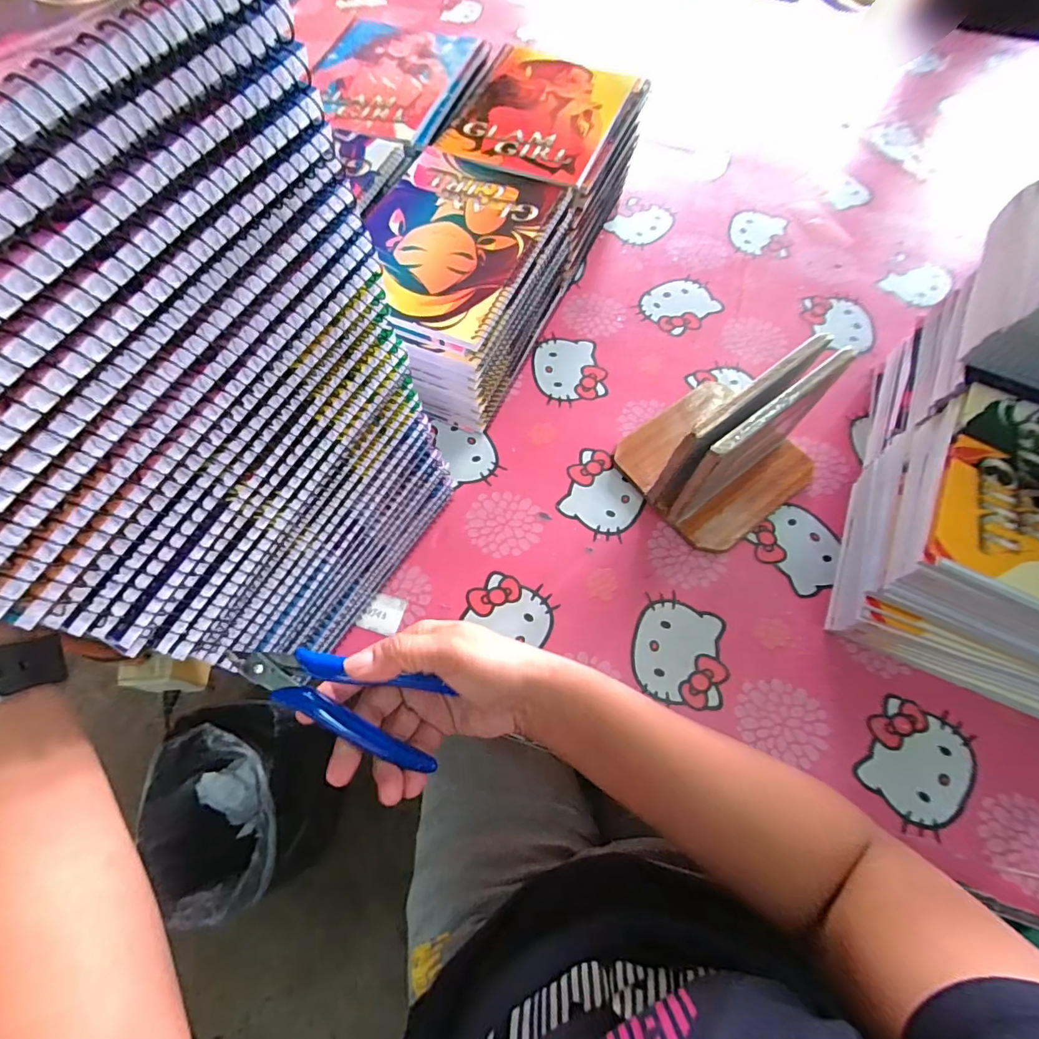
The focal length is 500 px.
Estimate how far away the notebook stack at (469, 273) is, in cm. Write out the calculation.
Opposite edges: (469, 163), (469, 431)
Real span ≈ 25.8 cm
Span in the image = 431 − 163 = 268 px
Distance from the camera = focal length × real span / span in the image = 500 × 25.8 / 268 = 48.1 cm
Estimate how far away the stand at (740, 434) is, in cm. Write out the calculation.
Opposite edges: (656, 511), (853, 349)
Real span ≈ 21.2 cm
Span in the image = √((853 − 656)² + (511 − 349)²) = 255 px
Distance from the camera = focal length × real span / span in the image = 500 × 21.2 / 255 = 41.6 cm
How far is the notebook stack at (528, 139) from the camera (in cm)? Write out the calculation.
Opposite edges: (507, 47), (576, 277)
Real span ≈ 26.6 cm
Span in the image = √((576 − 507)² + (277 − 47)²) = 240 px
Distance from the camera = focal length × real span / span in the image = 500 × 26.6 / 240 = 55.4 cm
